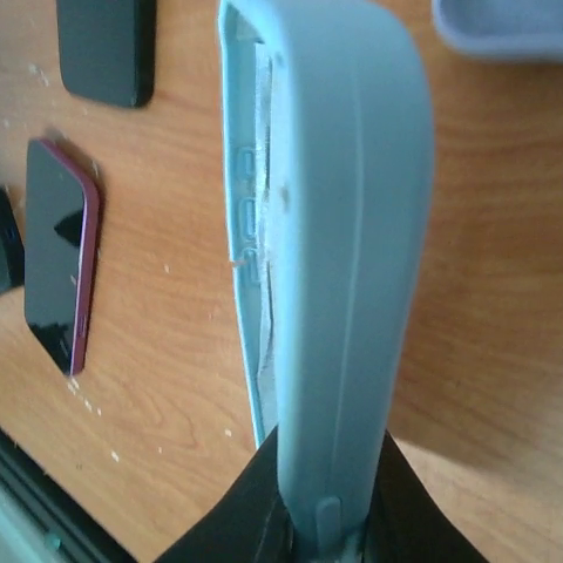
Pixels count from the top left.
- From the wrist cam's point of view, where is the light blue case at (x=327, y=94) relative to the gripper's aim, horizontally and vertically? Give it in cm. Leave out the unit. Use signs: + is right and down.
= (-0.1, -6.8)
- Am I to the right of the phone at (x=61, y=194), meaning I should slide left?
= yes
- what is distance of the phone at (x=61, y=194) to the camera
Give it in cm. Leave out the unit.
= 25.6
